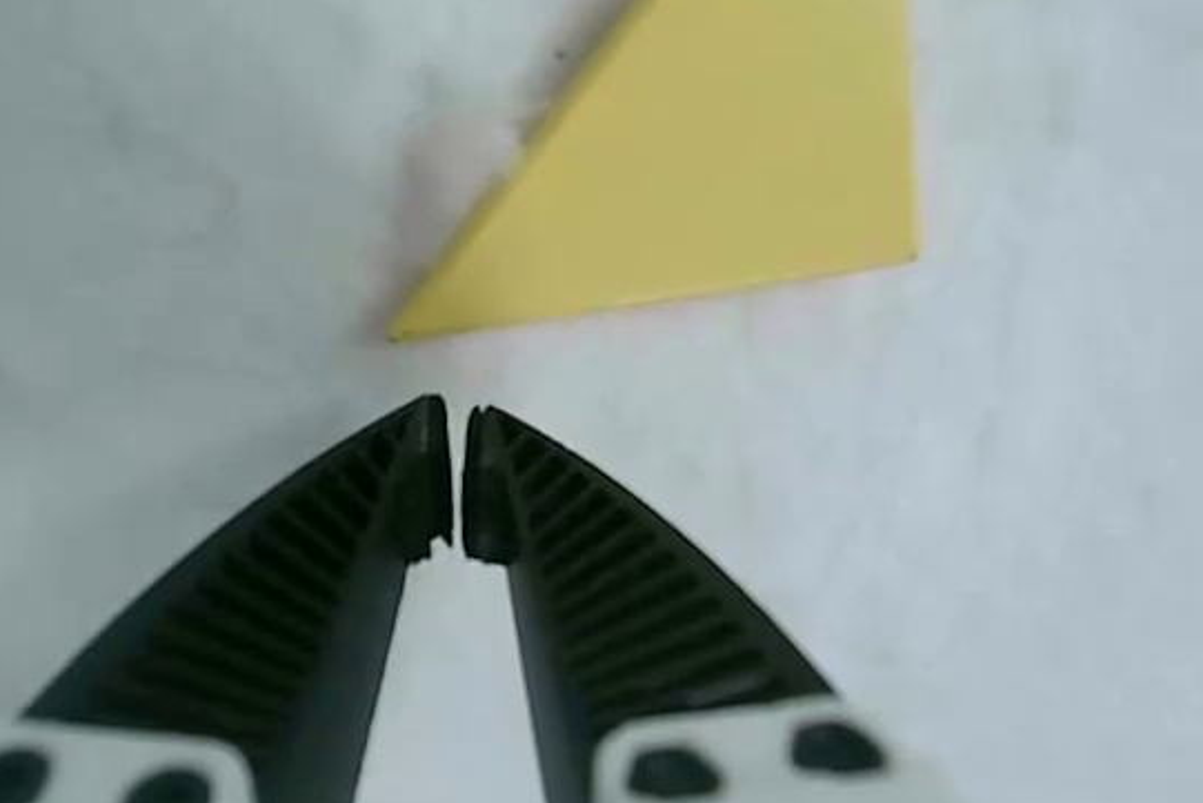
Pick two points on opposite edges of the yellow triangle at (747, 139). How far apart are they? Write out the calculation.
Actual span ≈ 5.2 cm
Endpoints: (610, 34), (905, 259)
Span in pixels = √((905 - 610)² + (259 - 34)²) = 371 px
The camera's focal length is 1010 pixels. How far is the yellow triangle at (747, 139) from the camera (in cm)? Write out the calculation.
Depth = focal length × actual span / span in pixels = 1010 × 5.2 / 371 = 14.2 cm
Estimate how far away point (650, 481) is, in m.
0.146
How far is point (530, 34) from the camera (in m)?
0.134
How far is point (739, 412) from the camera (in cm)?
14.7
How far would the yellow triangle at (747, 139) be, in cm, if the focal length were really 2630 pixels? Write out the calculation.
Depth = focal length × actual span / span in pixels = 2630 × 5.2 / 371 = 36.9 cm
